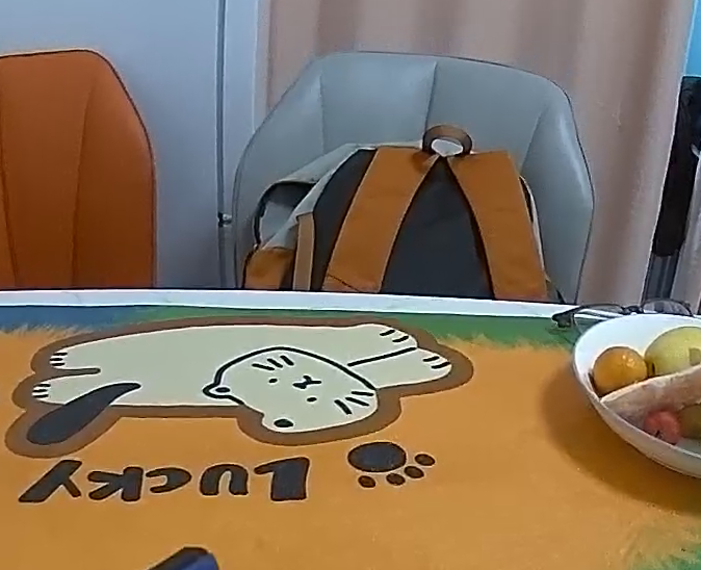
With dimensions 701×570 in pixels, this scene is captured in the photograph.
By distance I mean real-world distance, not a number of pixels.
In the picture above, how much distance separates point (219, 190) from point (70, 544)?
91.1 centimetres

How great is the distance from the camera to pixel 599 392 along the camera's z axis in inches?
20.35

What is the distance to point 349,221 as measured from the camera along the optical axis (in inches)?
36.12

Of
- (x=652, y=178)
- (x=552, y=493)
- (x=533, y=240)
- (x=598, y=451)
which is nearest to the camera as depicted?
(x=552, y=493)

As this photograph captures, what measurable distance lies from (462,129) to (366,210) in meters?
0.205

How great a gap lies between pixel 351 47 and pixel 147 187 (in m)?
0.692

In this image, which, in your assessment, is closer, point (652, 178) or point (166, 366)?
point (166, 366)

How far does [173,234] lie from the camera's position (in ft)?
4.163

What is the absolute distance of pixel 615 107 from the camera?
1669 millimetres

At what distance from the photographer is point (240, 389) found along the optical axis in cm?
54.6

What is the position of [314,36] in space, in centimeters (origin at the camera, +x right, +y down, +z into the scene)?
(-8.9, -53.7, 162.3)

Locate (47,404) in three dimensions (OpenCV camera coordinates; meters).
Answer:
(-0.220, 0.079, 0.522)

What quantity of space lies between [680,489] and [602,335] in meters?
0.145

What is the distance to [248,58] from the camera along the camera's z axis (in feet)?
3.894

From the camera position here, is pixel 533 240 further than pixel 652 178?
No

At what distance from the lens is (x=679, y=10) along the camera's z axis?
5.124ft

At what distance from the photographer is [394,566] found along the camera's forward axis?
1.281ft

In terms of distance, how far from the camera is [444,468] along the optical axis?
1.547ft

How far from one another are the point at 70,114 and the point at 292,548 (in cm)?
90.0

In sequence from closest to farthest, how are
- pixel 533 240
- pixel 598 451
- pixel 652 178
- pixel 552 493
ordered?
pixel 552 493, pixel 598 451, pixel 533 240, pixel 652 178

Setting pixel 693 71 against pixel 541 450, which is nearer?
pixel 541 450

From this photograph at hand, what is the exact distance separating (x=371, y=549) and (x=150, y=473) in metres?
0.149

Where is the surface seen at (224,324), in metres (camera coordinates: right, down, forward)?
(-0.105, 0.031, 0.638)
